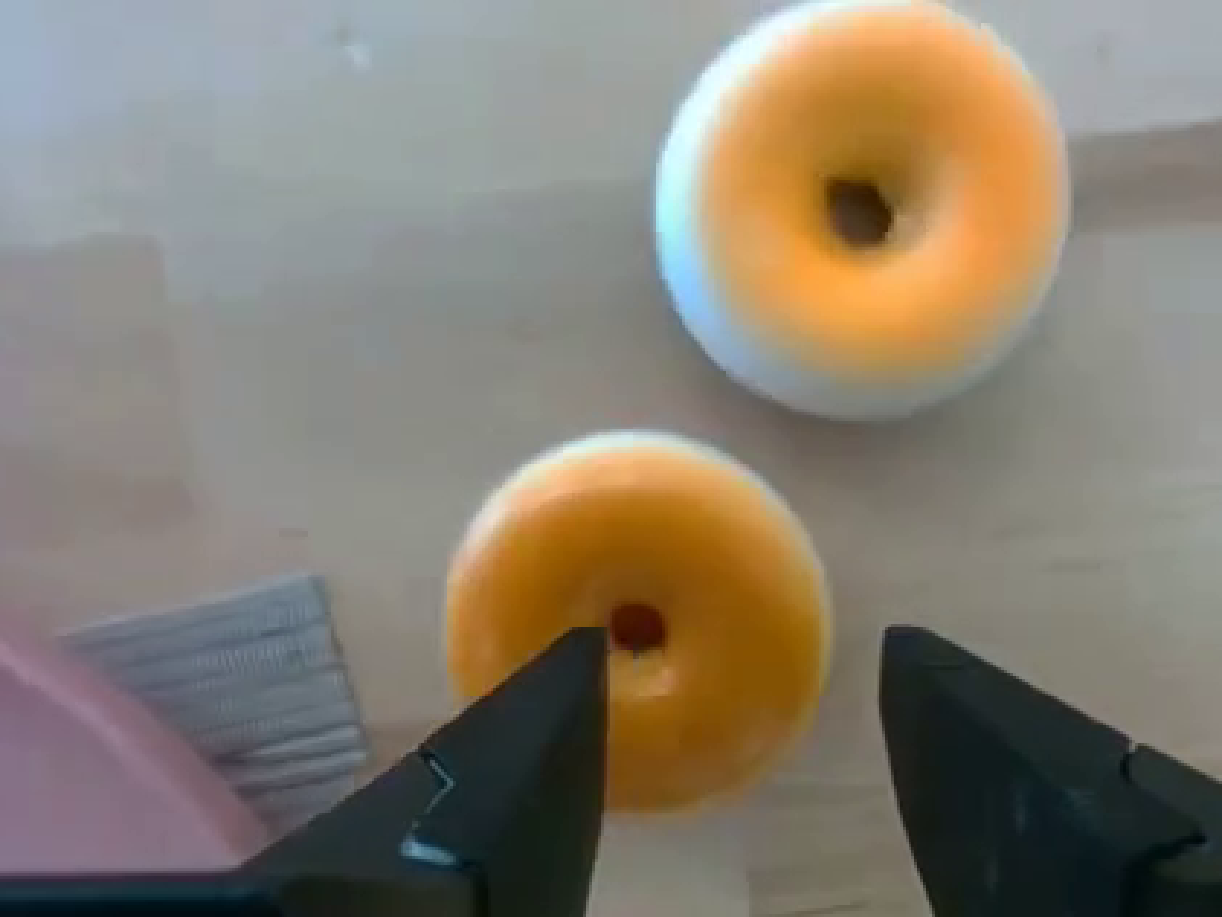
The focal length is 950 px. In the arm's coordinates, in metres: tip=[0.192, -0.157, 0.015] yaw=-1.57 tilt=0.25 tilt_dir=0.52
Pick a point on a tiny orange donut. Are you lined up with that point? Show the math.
Tiny orange donut: at (637, 616)
Where the gripper would land: (765, 665)
Error right in the picture ≈ -0.016 m
Error up in the picture ≈ 0.005 m
Picture right, in the arm's axes = (cos(yaw), sin(yaw)) = (cos(-1.57), sin(-1.57)) = (0.001, -1.000)
Picture up, in the arm's axes = (-sin(yaw), cos(yaw)) = (1.000, 0.001)
Move = error right × picture right + error up × picture up = -0.016 × (0.001, -1.000) + 0.005 × (1.000, 0.001) = (0.005, 0.016) m
New position = tip + move = (0.192, -0.157) + (0.005, 0.016) = (0.197, -0.141) m
Length of the move = √(0.005² + 0.016²) = 0.017 m
Lined up (within 0.02 m)? 0.017 < 0.02, so yes
